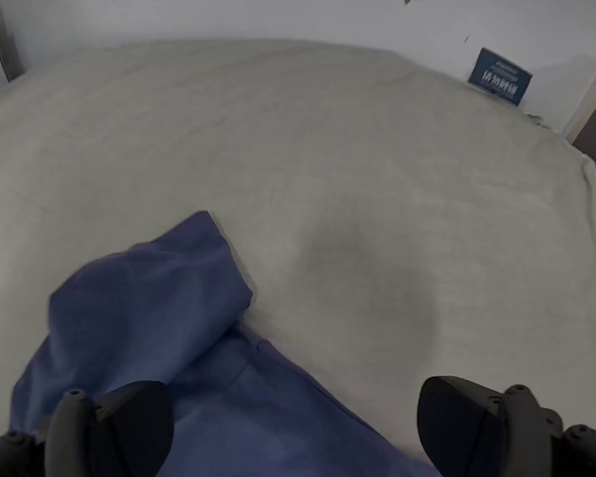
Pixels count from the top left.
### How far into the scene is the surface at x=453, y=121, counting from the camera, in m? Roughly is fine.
0.35 m

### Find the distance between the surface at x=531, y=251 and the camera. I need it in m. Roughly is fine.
0.21 m

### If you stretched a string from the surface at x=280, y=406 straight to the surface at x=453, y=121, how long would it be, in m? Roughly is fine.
0.44 m

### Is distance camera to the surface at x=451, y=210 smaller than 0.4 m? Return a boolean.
true

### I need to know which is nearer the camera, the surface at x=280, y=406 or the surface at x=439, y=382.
the surface at x=439, y=382

